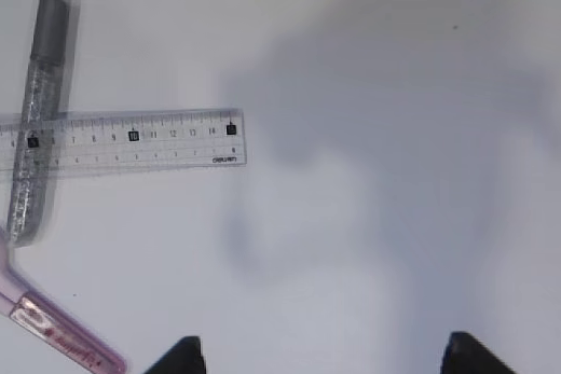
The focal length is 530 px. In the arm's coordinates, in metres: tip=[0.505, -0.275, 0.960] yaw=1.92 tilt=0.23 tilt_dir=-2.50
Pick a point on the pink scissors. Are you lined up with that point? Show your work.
Pink scissors: at (3, 291)
Spot straight below the gripper: (335, 220)
Offset right in the image ≈ -0.184 m
Offset up in the image ≈ -0.041 m
Image right, in the arm's axes = (cos(yaw), sin(yaw)) = (cos(1.92), sin(1.92)) = (-0.342, 0.940)
Image up, in the arm's axes = (-sin(yaw), cos(yaw)) = (-0.940, -0.342)
Move = offset right * image right + offset up * image up = -0.184 * (-0.342, 0.940) + (-0.041) * (-0.940, -0.342) = (0.101, -0.159) m
New position = tip + move = (0.505, -0.275) + (0.101, -0.159) = (0.606, -0.434) m
Length of the move = sqrt(0.101^2 + (-0.159)^2) = 0.188 m
Lined up (within 0.02 m)? 0.188 >= 0.02, so no
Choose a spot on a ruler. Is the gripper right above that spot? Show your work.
Ruler: at (94, 144)
Spot straight below the gripper: (335, 220)
Offset right in the image ≈ -0.128 m
Offset up in the image ≈ 0.040 m
Image right, in the arm's axes = (cos(yaw), sin(yaw)) = (cos(1.92), sin(1.92)) = (-0.342, 0.940)
Image up, in the arm's axes = (-sin(yaw), cos(yaw)) = (-0.940, -0.342)
Move = offset right * image right + offset up * image up = -0.128 * (-0.342, 0.940) + 0.040 * (-0.940, -0.342) = (0.006, -0.134) m
New position = tip + move = (0.505, -0.275) + (0.006, -0.134) = (0.511, -0.409) m
Length of the move = sqrt(0.006^2 + (-0.134)^2) = 0.134 m
Lined up (within 0.02 m)? 0.134 >= 0.02, so no
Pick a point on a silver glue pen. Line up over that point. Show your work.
Silver glue pen: at (44, 78)
Spot straight below the gripper: (335, 220)
Offset right in the image ≈ -0.149 m
Offset up in the image ≈ 0.073 m
Image right, in the arm's axes = (cos(yaw), sin(yaw)) = (cos(1.92), sin(1.92)) = (-0.342, 0.940)
Image up, in the arm's axes = (-sin(yaw), cos(yaw)) = (-0.940, -0.342)
Move = offset right * image right + offset up * image up = -0.149 * (-0.342, 0.940) + 0.073 * (-0.940, -0.342) = (-0.018, -0.165) m
New position = tip + move = (0.505, -0.275) + (-0.018, -0.165) = (0.487, -0.440) m
Length of the move = sqrt((-0.018)^2 + (-0.165)^2) = 0.166 m
Lined up before moving (within 0.02 m)? 0.166 >= 0.02, so no
